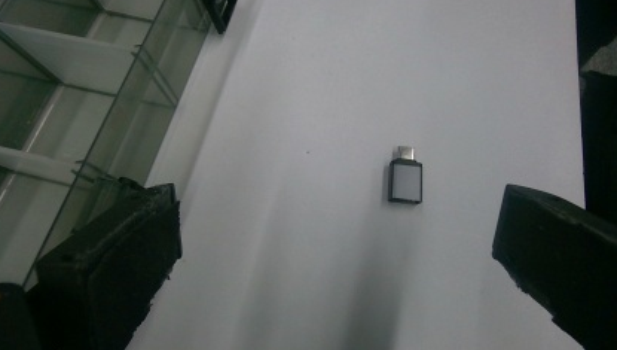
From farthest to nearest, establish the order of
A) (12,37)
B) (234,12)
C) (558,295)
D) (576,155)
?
(234,12) > (576,155) > (12,37) > (558,295)

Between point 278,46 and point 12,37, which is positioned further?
point 278,46

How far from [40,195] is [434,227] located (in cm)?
18.0

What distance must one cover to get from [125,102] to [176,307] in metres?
0.09

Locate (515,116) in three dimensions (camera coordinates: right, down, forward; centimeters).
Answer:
(10.6, -3.0, 16.5)

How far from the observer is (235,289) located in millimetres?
138

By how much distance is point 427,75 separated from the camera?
0.562 ft

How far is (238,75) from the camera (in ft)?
0.55

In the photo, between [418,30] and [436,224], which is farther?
[418,30]

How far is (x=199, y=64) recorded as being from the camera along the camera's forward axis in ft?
0.56

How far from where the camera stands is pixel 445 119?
163 millimetres

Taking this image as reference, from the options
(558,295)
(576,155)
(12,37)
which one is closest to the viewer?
(558,295)

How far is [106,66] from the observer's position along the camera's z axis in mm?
136

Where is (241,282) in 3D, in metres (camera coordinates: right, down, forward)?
(-0.029, 0.046, 0.138)

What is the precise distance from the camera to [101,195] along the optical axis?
11.3cm

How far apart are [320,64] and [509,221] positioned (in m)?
0.12

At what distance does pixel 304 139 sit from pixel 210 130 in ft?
0.15

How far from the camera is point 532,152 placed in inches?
6.26

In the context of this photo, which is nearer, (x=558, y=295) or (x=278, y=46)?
(x=558, y=295)

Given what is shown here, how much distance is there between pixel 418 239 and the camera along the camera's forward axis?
0.14 meters

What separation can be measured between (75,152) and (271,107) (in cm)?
9.6

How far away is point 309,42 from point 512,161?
12.0 centimetres

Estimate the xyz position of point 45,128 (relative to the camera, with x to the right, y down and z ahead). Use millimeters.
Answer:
(-128, -22, 156)
